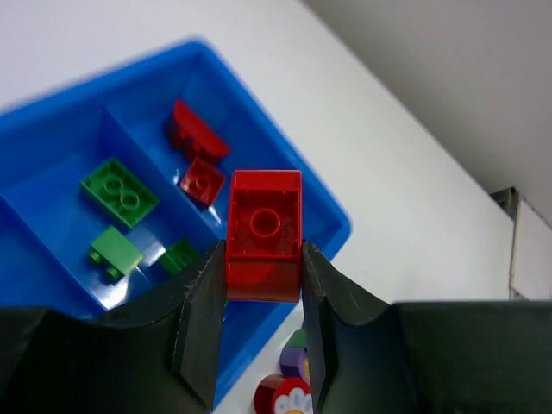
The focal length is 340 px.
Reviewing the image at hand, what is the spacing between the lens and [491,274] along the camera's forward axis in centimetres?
51.1

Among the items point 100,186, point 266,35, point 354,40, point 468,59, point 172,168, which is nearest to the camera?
point 100,186

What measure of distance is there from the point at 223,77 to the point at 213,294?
7.94 inches

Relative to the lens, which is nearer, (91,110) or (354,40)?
(91,110)

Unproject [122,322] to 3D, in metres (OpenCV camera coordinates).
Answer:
(-0.030, 0.022, 0.064)

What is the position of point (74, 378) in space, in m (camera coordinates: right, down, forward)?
(-0.026, 0.022, 0.042)

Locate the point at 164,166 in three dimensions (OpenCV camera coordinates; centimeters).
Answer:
(-10.1, -3.6, 29.6)

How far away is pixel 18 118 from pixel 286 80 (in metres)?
0.302

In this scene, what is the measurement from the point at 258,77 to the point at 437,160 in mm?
321

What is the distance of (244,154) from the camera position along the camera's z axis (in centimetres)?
29.8

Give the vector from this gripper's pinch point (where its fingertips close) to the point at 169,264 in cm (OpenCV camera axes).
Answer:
(-7.6, 2.5, 10.5)

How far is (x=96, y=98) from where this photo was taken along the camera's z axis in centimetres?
21.3

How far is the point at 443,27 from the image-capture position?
1.583ft

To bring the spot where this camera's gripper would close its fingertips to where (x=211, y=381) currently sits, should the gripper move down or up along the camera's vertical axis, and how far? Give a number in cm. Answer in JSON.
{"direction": "down", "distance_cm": 3.8}

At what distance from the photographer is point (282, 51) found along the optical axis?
0.433 meters

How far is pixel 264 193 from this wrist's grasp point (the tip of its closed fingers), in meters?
0.025

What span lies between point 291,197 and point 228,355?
119 mm

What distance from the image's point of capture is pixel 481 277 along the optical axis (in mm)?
496

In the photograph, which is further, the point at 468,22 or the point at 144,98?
the point at 468,22

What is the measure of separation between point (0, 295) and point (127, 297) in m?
0.075

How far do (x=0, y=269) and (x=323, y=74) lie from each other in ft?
1.334

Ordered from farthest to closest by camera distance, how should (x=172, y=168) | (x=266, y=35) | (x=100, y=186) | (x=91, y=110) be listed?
(x=266, y=35), (x=172, y=168), (x=100, y=186), (x=91, y=110)

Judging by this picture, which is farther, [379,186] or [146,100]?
[379,186]

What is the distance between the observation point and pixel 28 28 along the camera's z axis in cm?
28.1

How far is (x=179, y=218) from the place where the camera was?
26.2 centimetres

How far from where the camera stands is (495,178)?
24.37 inches

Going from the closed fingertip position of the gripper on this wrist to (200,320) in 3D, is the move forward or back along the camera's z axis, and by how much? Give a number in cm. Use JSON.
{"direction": "back", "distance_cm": 5.6}
